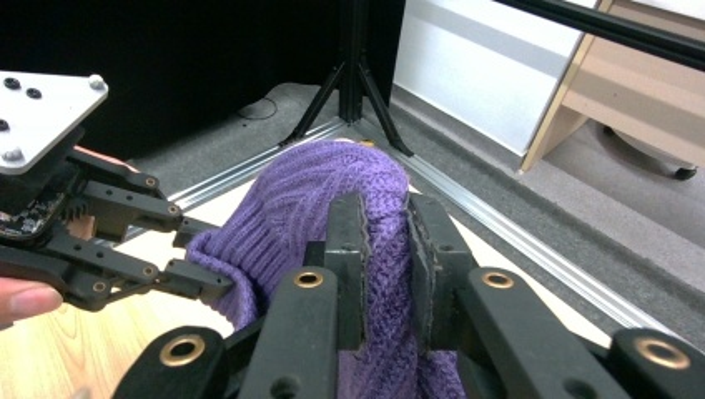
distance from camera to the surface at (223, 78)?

The camera depth at the surface at (223, 78) is 1.48 metres.

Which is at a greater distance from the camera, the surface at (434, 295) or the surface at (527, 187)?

Given the surface at (434, 295) and the surface at (527, 187), the farther one from the lens is the surface at (527, 187).

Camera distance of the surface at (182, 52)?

The surface at (182, 52) sits 1.30 metres from the camera.

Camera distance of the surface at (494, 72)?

The depth of the surface at (494, 72) is 1.35 metres.

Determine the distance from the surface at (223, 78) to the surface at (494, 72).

The surface at (223, 78) and the surface at (494, 72) sit about 1.07 metres from each other.

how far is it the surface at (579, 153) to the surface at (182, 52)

The Euclidean distance from the surface at (579, 153) to the surface at (182, 52) measures 1.65 metres.

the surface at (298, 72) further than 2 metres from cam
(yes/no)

no

